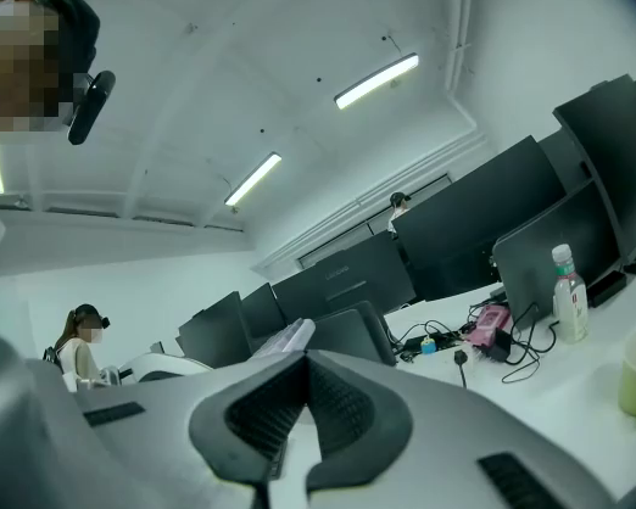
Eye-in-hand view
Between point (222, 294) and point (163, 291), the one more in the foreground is point (163, 291).
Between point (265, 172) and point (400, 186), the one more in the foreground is point (265, 172).
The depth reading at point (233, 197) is 2.6m.
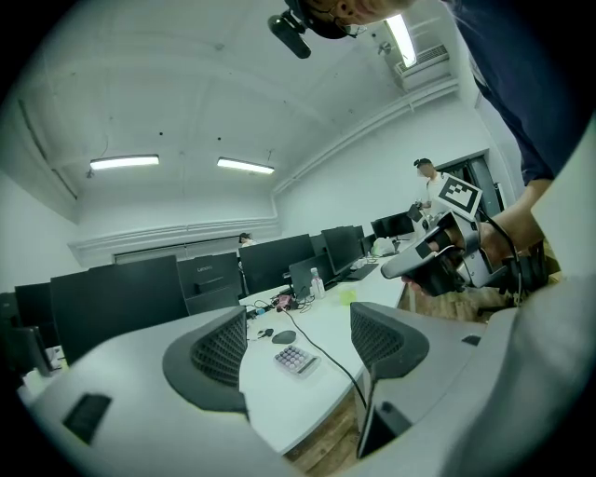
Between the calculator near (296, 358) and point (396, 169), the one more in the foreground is the calculator near (296, 358).
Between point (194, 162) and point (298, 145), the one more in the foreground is point (194, 162).
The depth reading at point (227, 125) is 2.0m.
